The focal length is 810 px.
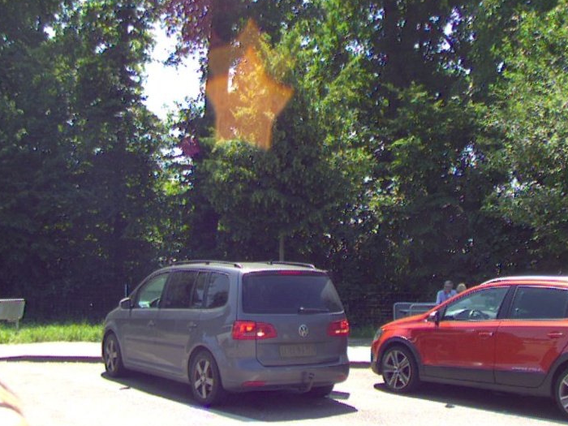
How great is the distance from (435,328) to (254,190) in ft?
28.6

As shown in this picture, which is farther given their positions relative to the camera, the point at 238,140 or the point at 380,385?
the point at 238,140

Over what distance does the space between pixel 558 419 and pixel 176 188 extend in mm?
23530

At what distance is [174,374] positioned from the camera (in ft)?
32.1

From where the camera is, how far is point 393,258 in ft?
85.9

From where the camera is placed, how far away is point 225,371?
28.7 feet

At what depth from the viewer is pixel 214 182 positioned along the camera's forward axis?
19118 millimetres

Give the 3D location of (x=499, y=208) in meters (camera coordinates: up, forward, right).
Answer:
(0.07, 20.70, 5.26)

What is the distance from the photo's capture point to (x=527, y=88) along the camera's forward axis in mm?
21000

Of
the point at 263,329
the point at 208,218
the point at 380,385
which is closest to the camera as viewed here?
the point at 263,329

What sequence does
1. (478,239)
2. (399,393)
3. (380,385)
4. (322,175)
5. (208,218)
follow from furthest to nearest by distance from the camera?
(208,218), (478,239), (322,175), (380,385), (399,393)

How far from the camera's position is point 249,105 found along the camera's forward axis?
18996mm

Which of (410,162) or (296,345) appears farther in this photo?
(410,162)

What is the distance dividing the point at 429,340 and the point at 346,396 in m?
1.25

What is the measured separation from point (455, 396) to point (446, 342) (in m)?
0.64

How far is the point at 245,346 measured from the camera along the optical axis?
8678 millimetres

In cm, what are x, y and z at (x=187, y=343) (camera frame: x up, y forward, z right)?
(-150, 945, -115)

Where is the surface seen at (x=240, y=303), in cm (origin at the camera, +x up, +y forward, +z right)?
(-94, 874, -47)

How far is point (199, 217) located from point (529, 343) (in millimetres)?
18223

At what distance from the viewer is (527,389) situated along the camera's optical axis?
359 inches

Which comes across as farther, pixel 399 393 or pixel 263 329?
pixel 399 393

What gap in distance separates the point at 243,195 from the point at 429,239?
882 cm

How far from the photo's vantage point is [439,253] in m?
26.5
